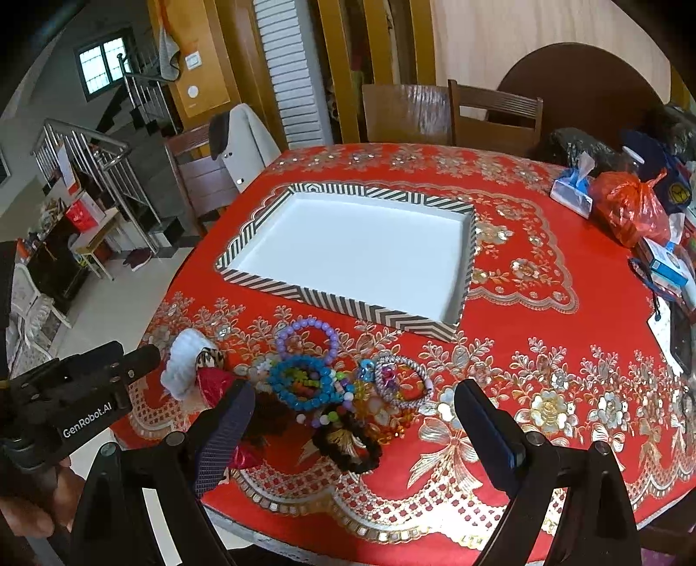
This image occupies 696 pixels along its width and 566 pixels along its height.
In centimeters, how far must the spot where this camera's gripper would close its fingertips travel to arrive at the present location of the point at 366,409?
13.2

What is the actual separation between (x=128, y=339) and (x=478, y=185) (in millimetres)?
2008

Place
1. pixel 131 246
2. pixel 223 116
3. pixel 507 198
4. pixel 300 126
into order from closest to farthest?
pixel 507 198
pixel 223 116
pixel 300 126
pixel 131 246

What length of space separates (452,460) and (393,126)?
1135 millimetres

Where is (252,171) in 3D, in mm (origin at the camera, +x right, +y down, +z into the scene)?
(-376, -524, 880)

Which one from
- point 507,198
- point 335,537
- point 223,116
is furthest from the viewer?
point 223,116

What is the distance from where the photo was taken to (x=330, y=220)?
1.393ft

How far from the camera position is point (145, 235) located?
67.46 inches

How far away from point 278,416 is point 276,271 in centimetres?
20.4

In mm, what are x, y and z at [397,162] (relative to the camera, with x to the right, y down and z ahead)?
(108, -336, 545)

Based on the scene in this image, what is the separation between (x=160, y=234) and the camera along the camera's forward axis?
5.764 feet

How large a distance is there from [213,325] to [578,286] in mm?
530

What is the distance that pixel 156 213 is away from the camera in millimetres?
1738

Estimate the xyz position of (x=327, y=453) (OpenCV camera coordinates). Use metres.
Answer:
(-0.022, 0.132, 0.220)

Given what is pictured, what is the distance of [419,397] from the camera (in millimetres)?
245

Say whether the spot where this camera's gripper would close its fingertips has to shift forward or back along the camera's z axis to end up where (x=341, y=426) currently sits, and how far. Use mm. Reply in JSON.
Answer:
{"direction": "forward", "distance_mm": 107}

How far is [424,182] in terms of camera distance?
48.0cm

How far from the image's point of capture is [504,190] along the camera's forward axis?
449 millimetres

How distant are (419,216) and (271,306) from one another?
26.9 centimetres

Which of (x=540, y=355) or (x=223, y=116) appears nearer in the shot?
(x=540, y=355)

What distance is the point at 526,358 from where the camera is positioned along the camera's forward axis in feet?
0.817

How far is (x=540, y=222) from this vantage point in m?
0.382

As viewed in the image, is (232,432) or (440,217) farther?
(440,217)

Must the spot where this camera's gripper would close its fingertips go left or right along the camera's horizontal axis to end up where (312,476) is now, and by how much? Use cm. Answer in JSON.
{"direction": "left", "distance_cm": 3.7}

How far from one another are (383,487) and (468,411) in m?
0.157

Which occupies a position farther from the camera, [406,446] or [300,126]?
[300,126]

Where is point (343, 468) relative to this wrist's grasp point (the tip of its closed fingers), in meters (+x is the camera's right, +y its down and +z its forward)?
(-0.008, 0.106, 0.082)
